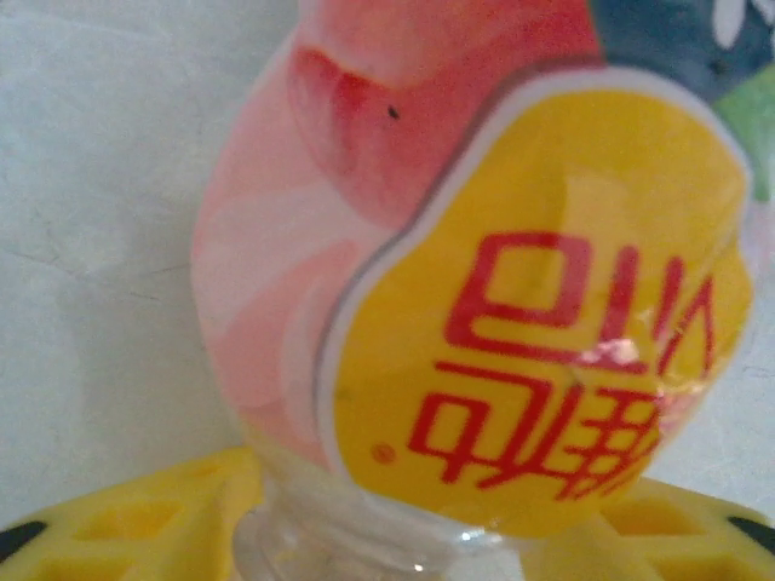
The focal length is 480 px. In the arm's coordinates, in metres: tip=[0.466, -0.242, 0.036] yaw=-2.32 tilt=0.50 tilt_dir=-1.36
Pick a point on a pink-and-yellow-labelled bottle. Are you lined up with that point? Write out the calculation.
Pink-and-yellow-labelled bottle: pixel (484, 303)
Where the gripper would land: (384, 471)
Gap right in the image ≈ -0.003 m
Gap up in the image ≈ 0.035 m
Image right, in the arm's axes = (cos(yaw), sin(yaw)) = (cos(-2.32), sin(-2.32)) = (-0.681, -0.732)
Image up, in the arm's axes = (-sin(yaw), cos(yaw)) = (0.732, -0.681)
Move = gap right × image right + gap up × image up = -0.003 × (-0.681, -0.732) + 0.035 × (0.732, -0.681) = (0.028, -0.022) m
New position = tip + move = (0.466, -0.242) + (0.028, -0.022) = (0.494, -0.264) m
Distance to move = √(0.028² + (-0.022)²) = 0.036 m
Lined up (within 0.02 m)? 0.036 ≥ 0.02, so no
